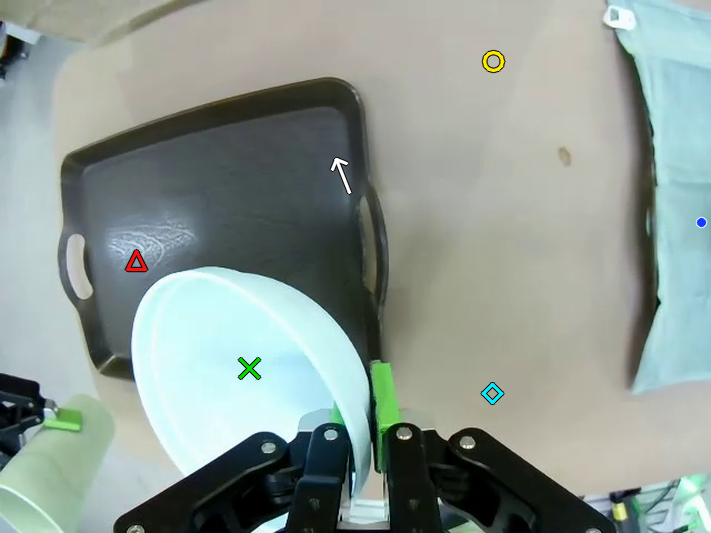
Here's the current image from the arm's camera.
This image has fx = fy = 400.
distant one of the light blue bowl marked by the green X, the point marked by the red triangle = The point marked by the red triangle.
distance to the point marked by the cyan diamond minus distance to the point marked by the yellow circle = 6 cm.
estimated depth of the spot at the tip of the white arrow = 34 cm.
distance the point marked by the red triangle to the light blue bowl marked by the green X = 33 cm.
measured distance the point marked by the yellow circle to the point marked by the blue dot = 24 cm.
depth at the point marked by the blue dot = 27 cm.
